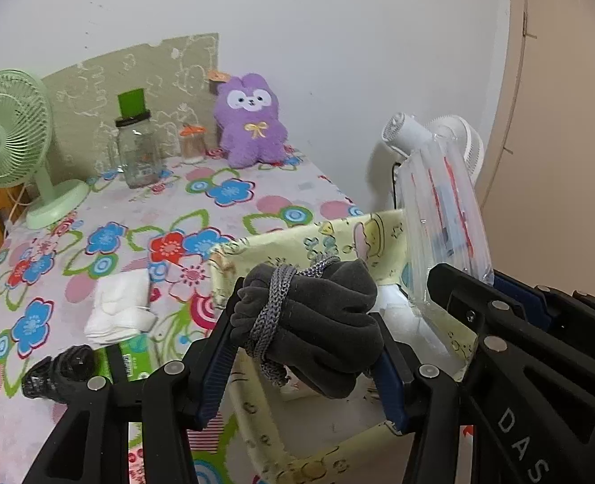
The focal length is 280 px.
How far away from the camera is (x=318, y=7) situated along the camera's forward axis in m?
0.477

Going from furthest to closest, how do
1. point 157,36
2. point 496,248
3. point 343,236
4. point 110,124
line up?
point 496,248
point 110,124
point 157,36
point 343,236

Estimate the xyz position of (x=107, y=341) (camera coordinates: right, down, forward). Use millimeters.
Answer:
(-178, 92, 201)

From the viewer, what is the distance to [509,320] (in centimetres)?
6.4

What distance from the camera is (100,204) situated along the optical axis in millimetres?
421

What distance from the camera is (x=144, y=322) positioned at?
0.225m

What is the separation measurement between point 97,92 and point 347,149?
677 millimetres

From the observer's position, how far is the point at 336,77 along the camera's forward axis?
2.009ft

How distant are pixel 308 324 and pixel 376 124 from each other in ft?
2.566

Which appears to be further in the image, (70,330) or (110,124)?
(110,124)

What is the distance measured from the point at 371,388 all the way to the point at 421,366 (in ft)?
0.478

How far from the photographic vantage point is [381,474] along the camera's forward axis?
0.465ft

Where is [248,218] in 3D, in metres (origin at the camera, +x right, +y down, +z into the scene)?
(-0.070, -0.033, 0.385)

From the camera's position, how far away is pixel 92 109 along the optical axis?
1.421 feet

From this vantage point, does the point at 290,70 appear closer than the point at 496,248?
Yes

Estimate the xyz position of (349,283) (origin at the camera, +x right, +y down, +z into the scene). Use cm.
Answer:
(2.1, 1.7, 10.8)

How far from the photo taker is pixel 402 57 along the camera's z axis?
620 millimetres

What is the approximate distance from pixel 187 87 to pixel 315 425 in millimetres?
638

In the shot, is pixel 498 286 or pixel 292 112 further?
pixel 292 112

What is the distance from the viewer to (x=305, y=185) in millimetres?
465

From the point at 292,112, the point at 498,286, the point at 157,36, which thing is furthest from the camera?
the point at 292,112

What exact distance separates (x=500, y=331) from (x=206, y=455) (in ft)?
0.675

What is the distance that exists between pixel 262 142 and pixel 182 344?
40.0cm
